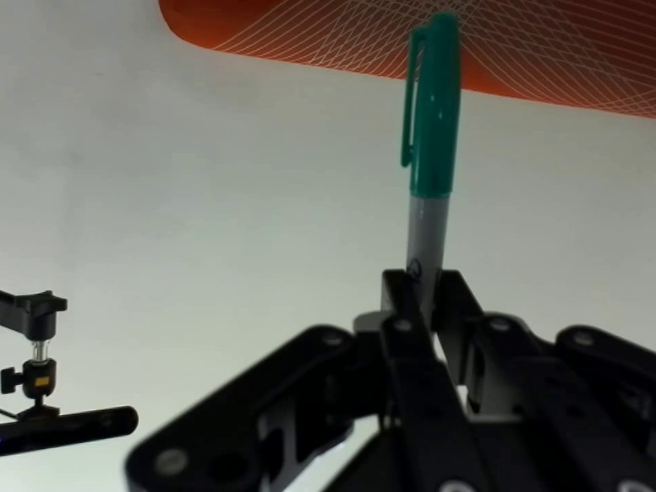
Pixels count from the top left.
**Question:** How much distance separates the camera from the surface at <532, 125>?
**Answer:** Depth: 100.7 centimetres.

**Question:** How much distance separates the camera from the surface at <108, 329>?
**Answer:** Depth: 104.1 centimetres.

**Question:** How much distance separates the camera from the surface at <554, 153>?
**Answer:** Depth: 102.8 centimetres.

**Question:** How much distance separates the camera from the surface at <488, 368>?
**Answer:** Depth: 11.5 centimetres.

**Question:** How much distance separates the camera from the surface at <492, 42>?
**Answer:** Depth: 78.2 centimetres.

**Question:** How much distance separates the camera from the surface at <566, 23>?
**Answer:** Depth: 75.9 centimetres.

